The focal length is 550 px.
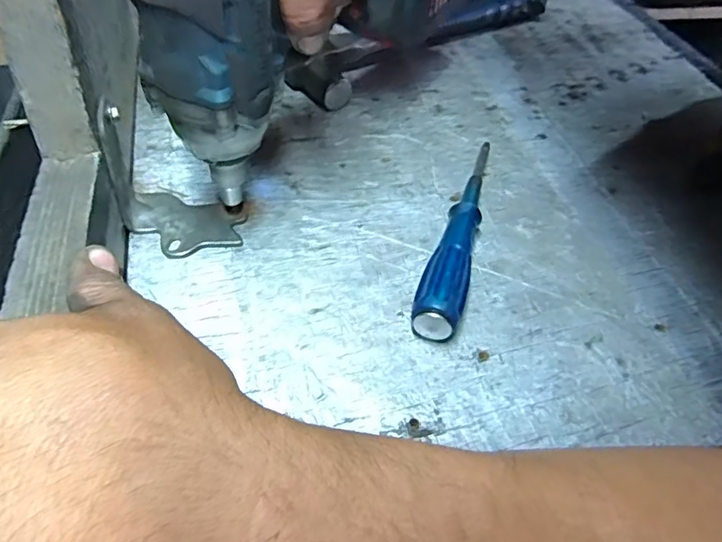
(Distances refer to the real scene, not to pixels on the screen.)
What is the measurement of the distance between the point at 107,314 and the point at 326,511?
0.300 feet

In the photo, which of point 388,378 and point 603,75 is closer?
point 388,378

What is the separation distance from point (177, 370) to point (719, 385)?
0.299 meters

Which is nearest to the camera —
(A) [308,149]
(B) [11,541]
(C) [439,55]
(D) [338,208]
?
(B) [11,541]

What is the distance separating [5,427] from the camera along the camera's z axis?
13.0cm

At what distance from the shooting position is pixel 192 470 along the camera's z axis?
0.131 metres

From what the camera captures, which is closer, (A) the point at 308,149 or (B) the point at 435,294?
(B) the point at 435,294

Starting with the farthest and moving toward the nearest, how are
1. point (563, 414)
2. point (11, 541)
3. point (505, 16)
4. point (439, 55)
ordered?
1. point (505, 16)
2. point (439, 55)
3. point (563, 414)
4. point (11, 541)

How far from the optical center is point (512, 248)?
14.65 inches

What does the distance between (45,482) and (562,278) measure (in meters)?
0.310

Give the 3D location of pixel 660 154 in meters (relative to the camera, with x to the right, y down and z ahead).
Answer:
(0.248, -0.096, 0.464)

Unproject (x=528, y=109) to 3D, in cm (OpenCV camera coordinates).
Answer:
(14.9, -14.4, 50.0)

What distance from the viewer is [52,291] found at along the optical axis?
21.7 centimetres

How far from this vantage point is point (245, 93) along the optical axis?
0.269 m

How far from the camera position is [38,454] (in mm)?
129

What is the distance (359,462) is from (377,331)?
16.9 cm

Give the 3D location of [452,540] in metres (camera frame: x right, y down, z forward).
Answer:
(0.024, 0.070, 0.142)

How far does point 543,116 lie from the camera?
0.494 m

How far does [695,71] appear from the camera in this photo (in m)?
0.580

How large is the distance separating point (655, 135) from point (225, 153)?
1.261 ft

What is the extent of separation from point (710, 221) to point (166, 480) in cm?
42.2

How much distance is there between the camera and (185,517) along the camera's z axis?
126 millimetres

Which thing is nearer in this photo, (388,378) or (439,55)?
(388,378)
